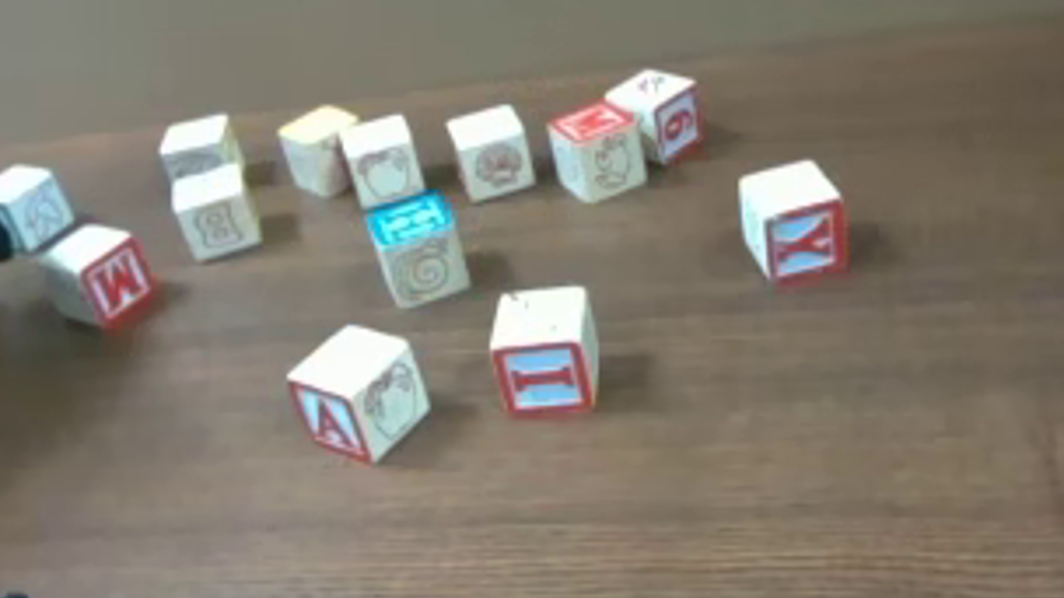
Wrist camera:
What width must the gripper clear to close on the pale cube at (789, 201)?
3.7 cm

